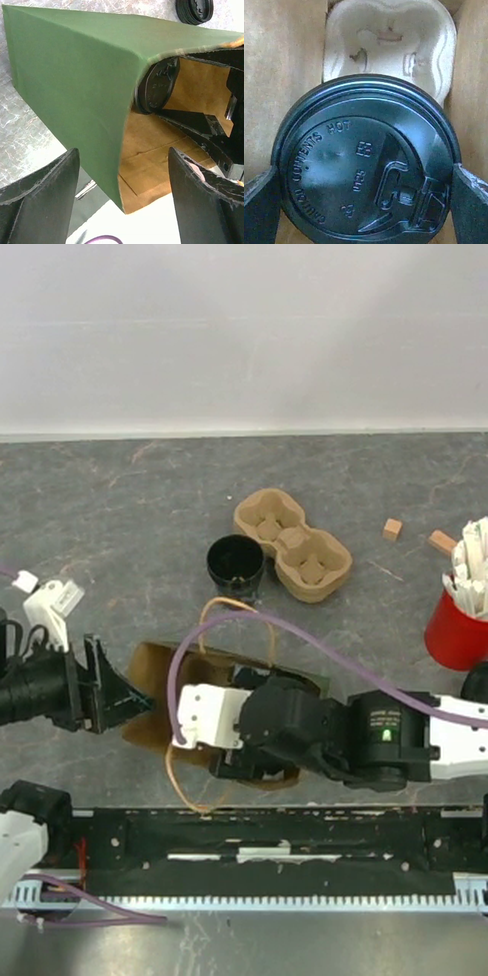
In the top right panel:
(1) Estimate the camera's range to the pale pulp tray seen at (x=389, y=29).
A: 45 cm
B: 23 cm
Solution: B
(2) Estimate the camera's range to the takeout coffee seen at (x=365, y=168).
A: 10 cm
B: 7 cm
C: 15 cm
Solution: C
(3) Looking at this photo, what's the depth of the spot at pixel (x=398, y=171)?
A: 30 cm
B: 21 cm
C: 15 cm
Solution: C
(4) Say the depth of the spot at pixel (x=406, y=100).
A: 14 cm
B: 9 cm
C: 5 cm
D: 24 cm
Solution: A
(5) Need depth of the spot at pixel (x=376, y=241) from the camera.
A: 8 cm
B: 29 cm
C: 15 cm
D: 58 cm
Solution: C
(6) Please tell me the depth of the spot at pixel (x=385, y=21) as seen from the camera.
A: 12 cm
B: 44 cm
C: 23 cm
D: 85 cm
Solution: C
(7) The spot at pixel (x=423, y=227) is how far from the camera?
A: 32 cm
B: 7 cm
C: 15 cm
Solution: C
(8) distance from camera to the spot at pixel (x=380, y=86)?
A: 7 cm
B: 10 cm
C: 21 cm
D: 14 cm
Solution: D
